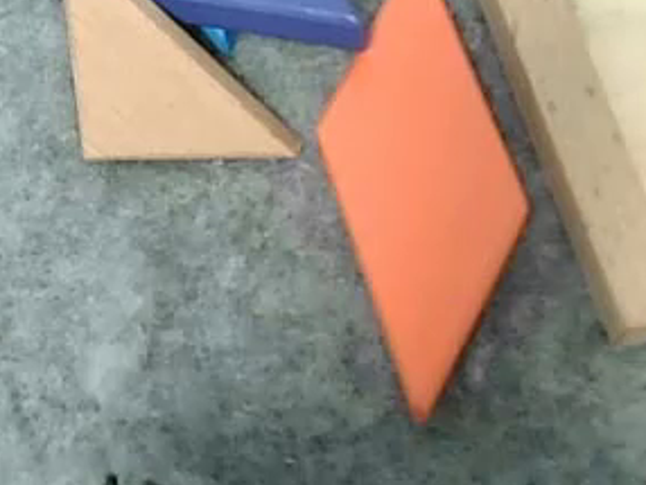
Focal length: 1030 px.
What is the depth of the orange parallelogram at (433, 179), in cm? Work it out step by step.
True size ≈ 2.3 cm
Opposite edges: (342, 211), (508, 154)
Size in the image = sqrt((508 - 342)^2 + (211 - 154)^2) = 176 px
Depth = focal length * true size / size in the image = 1030 * 2.3 / 176 = 13.5 cm
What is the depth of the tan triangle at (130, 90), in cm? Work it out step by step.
True size ≈ 2.2 cm
Opposite edges: (82, 142), (186, 32)
Size in the image = sqrt((186 - 82)^2 + (142 - 32)^2) = 151 px
Depth = focal length * true size / size in the image = 1030 * 2.2 / 151 = 15.0 cm
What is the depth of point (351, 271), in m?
0.148
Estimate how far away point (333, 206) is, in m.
0.150
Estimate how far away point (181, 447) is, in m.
0.144
